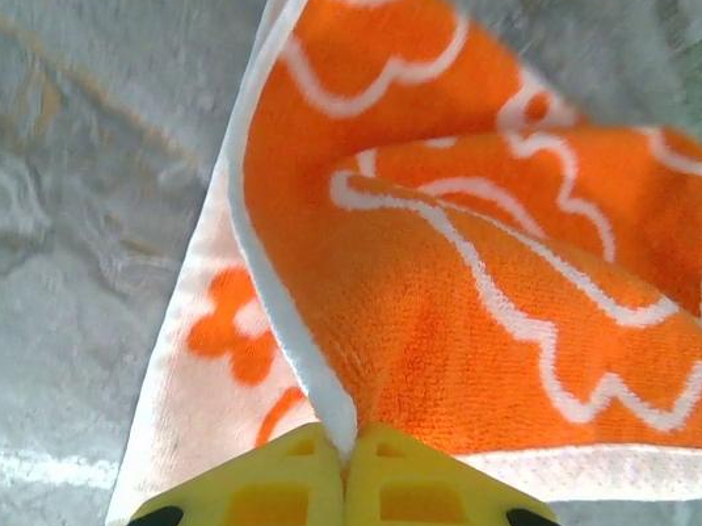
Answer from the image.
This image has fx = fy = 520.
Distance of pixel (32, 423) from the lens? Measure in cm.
16.7 cm from the camera.

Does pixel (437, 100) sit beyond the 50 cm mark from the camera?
no

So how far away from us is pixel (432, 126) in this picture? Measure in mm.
I'd say 224 mm.

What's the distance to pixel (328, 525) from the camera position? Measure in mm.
60 mm, roughly.

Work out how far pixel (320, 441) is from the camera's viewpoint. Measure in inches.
The camera is 3.3 in from pixel (320, 441).

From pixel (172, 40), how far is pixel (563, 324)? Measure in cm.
It's about 15.3 cm.

